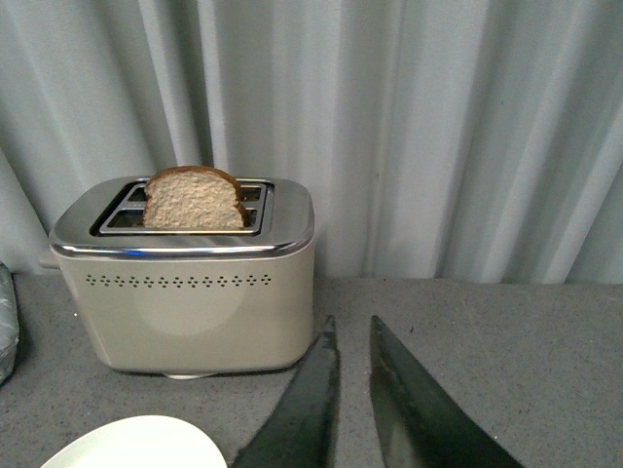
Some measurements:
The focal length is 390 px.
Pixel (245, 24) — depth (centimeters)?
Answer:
46.6 cm
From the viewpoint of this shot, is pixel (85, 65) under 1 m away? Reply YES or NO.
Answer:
YES
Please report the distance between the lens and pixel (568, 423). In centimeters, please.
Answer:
39.8 cm
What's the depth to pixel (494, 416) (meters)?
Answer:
0.404 m
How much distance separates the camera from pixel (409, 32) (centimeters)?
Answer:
46.4 cm
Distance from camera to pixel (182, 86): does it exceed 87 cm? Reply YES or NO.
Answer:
NO
